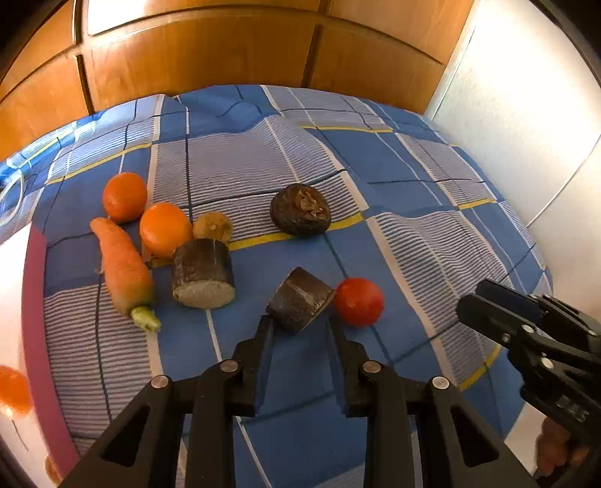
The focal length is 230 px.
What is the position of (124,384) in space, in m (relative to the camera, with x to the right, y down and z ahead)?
(-0.099, 0.070, 0.090)

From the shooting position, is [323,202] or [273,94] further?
[273,94]

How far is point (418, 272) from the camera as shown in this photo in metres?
0.162

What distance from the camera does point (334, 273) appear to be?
6.15 inches

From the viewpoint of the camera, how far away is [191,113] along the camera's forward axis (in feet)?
0.711

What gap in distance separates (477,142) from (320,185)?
51.7cm

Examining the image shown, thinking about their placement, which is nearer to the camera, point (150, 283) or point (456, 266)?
point (150, 283)

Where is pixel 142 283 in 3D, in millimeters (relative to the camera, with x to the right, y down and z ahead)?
(-85, 12, 104)

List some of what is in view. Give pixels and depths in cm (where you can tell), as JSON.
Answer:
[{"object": "blue checked bedcover", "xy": [413, 233], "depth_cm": 17.5}, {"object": "pink-rimmed tray", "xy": [36, 285]}, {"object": "carrot", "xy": [122, 272], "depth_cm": 10.1}, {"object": "red tomato", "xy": [359, 306], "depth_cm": 12.2}]

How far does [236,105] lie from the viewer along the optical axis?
23.4 centimetres

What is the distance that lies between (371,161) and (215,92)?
0.244m

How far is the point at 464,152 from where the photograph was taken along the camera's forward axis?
0.373m

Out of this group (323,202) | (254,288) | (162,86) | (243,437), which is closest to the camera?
(243,437)

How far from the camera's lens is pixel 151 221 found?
0.122 meters

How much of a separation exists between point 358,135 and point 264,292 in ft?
0.829

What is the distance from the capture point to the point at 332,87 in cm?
36.3

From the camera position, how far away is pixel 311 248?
0.164 m

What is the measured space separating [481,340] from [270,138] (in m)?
0.276
